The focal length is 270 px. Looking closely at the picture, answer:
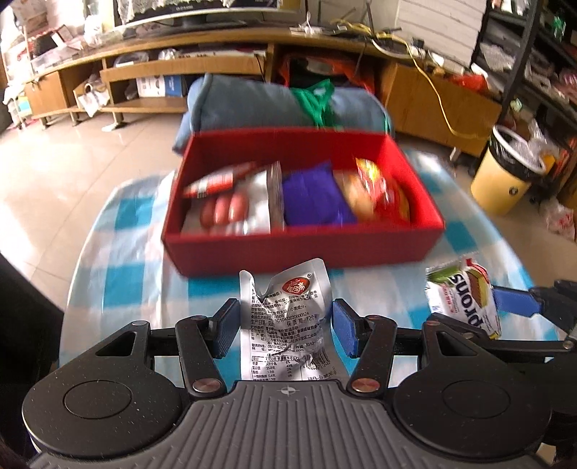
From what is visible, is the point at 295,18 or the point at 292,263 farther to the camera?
the point at 295,18

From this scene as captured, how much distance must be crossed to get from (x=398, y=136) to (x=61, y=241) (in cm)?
130.5

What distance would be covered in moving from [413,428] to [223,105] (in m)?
0.40

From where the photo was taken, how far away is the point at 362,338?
101 mm

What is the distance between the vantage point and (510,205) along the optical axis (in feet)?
2.46

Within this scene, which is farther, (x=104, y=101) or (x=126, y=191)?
(x=104, y=101)

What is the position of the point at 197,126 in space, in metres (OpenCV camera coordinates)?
(-0.126, -0.162, 0.334)

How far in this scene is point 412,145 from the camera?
3.293 ft

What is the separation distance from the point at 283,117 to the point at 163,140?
28.70 inches

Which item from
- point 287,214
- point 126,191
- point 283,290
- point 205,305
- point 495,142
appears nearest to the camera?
point 283,290

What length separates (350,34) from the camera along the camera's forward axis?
0.69 meters

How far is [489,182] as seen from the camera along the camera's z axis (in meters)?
0.77

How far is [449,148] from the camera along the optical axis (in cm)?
102.5

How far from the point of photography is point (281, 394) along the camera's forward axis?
0.191ft

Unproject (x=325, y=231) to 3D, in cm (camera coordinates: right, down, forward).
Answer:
(3.2, -1.1, 23.4)

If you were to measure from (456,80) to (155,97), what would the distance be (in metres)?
1.12

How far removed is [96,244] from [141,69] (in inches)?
32.42

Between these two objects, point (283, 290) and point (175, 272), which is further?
point (175, 272)

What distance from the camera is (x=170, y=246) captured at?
0.23 meters

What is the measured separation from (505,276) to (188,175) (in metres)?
0.45

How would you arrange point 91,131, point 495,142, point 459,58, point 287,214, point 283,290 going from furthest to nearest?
point 91,131 > point 459,58 > point 495,142 > point 287,214 > point 283,290

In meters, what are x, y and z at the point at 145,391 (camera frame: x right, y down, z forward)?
(-0.036, 0.037, 0.053)

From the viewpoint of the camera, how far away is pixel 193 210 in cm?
27.2
